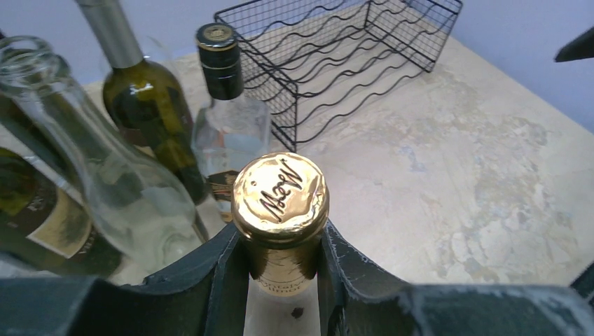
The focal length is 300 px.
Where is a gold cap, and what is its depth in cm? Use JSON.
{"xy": [279, 199], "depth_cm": 9.8}
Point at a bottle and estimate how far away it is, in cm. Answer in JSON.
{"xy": [232, 126], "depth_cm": 24.9}
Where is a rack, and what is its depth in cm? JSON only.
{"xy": [316, 43], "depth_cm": 66.1}
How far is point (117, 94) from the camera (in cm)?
27.3
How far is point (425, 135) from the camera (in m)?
0.533
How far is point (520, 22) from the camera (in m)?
0.640
